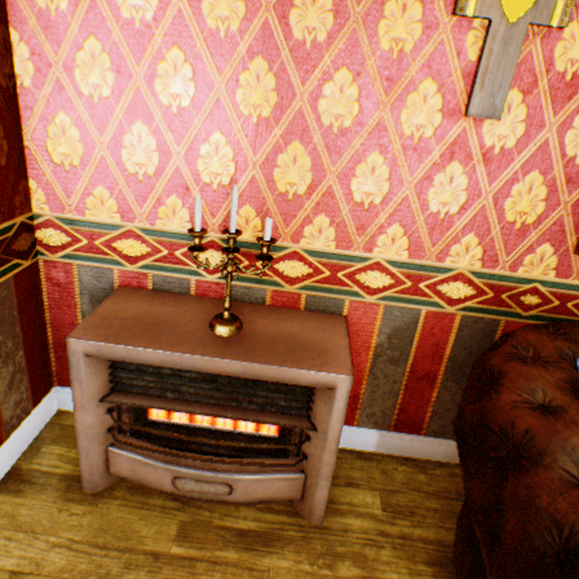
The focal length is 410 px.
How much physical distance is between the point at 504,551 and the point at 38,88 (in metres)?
2.42

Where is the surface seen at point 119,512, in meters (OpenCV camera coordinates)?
(-0.81, 1.06, 2.07)

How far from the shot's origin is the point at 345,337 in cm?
199

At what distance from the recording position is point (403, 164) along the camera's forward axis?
6.00 feet

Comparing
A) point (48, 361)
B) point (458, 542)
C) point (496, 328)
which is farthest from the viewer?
point (48, 361)

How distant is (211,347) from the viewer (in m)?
1.80

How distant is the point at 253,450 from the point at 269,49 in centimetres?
184

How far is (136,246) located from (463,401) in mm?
1671

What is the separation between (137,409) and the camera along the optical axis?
81.3 inches

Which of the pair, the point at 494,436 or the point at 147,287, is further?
the point at 147,287

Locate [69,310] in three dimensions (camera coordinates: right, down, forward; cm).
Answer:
(-121, 11, 229)

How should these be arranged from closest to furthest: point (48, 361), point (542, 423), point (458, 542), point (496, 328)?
point (542, 423) → point (458, 542) → point (496, 328) → point (48, 361)

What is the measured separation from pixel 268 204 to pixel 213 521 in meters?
1.55

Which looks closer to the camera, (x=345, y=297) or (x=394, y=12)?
(x=394, y=12)

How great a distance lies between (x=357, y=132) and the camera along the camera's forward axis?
70.0 inches

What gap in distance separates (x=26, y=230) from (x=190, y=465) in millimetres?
1387

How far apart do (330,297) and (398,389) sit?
0.70 metres

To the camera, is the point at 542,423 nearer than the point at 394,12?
Yes

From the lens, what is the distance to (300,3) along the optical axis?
1.57 metres

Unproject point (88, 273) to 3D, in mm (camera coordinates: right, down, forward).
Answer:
(-1056, -91, 2173)

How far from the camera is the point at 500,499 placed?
4.28ft

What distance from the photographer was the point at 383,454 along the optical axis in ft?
8.44

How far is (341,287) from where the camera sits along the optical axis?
2.12 meters
